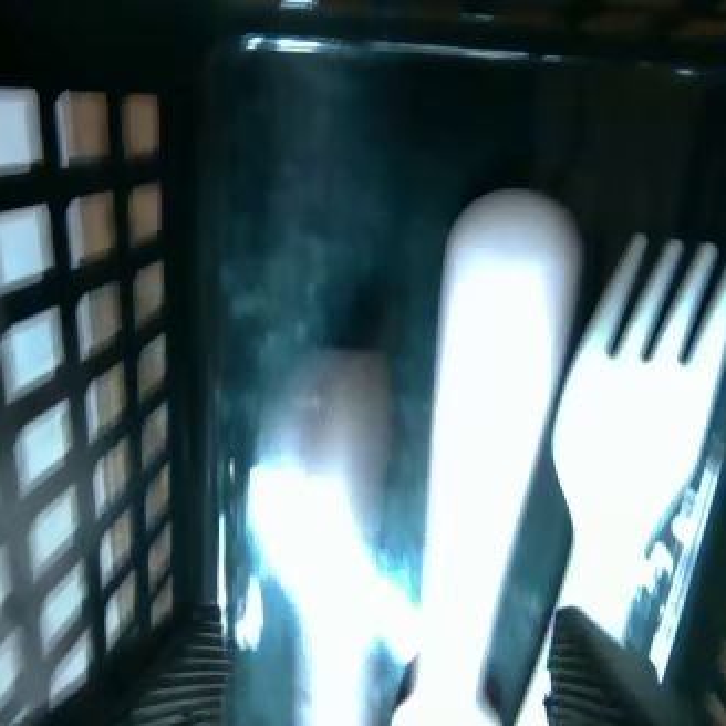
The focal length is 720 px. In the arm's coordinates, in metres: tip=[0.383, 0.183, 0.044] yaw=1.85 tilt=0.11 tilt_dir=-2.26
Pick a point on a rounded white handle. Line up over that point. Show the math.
Rounded white handle: pixel (501, 443)
Spot straight below the gripper: (397, 483)
Gap right in the picture ≈ 0.019 m
Gap up in the picture ≈ 0.011 m
Picture right, in the arm's axes = (cos(yaw), sin(yaw)) = (cos(1.85), sin(1.85)) = (-0.276, 0.961)
Picture up, in the arm's axes = (-sin(yaw), cos(yaw)) = (-0.961, -0.276)
Move = gap right * picture right + gap up * picture up = 0.019 * (-0.276, 0.961) + 0.011 * (-0.961, -0.276) = (-0.016, 0.015) m
New position = tip + move = (0.383, 0.183) + (-0.016, 0.015) = (0.367, 0.198) m
Distance to move = sqrt((-0.016)^2 + 0.015^2) = 0.022 m
Lined up already (within 0.02 m)? 0.022 >= 0.02, so no
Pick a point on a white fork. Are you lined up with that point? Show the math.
White fork: pixel (638, 417)
Spot straight below the gripper: (397, 483)
Gap right in the picture ≈ 0.044 m
Gap up in the picture ≈ 0.016 m
Picture right, in the arm's axes = (cos(yaw), sin(yaw)) = (cos(1.85), sin(1.85)) = (-0.276, 0.961)
Picture up, in the arm's axes = (-sin(yaw), cos(yaw)) = (-0.961, -0.276)
Move = gap right * picture right + gap up * picture up = 0.044 * (-0.276, 0.961) + 0.016 * (-0.961, -0.276) = (-0.028, 0.038) m
New position = tip + move = (0.383, 0.183) + (-0.028, 0.038) = (0.355, 0.221) m
Distance to move = sqrt((-0.028)^2 + 0.038^2) = 0.047 m
Lined up (within 0.02 m)? 0.047 >= 0.02, so no
